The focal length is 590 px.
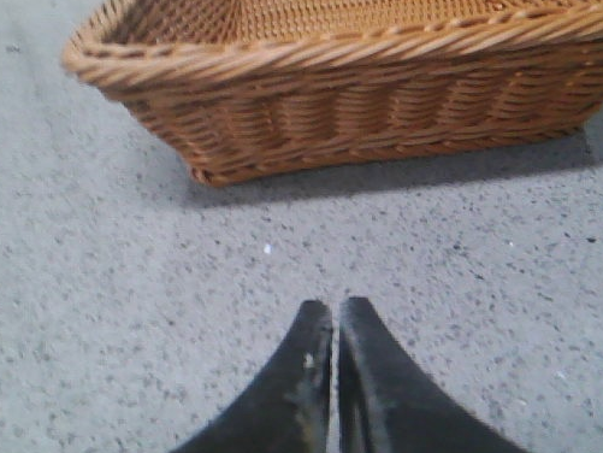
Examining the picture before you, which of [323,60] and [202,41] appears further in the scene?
[202,41]

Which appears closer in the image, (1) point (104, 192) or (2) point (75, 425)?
(2) point (75, 425)

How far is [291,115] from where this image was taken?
0.224 m

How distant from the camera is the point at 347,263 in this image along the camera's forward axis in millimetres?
209

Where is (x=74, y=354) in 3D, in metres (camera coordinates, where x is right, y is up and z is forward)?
(-0.071, -0.040, 0.192)

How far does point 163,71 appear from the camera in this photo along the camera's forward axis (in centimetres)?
19.6

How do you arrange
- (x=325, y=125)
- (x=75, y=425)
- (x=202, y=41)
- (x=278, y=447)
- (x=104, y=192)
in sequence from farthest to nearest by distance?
(x=202, y=41) → (x=104, y=192) → (x=325, y=125) → (x=75, y=425) → (x=278, y=447)

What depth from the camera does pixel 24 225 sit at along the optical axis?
0.256 m

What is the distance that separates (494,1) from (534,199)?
19.8 centimetres

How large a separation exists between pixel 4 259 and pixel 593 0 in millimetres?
275

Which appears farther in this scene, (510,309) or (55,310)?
(55,310)

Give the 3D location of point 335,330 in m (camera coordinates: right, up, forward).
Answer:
(0.008, -0.026, 0.149)

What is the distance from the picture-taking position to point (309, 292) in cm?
20.0

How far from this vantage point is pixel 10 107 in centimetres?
36.6

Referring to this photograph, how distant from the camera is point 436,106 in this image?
0.226 metres

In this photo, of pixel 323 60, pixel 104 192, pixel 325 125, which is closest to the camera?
pixel 323 60

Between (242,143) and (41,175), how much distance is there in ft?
0.374

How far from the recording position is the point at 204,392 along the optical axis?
0.173m

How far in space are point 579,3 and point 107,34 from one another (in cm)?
21.3

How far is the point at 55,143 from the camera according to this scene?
31.7cm

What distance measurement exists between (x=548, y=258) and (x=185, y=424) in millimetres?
126

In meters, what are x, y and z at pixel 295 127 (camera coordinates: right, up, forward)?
(-0.002, 0.039, 0.231)

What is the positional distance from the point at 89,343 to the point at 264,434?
143 millimetres
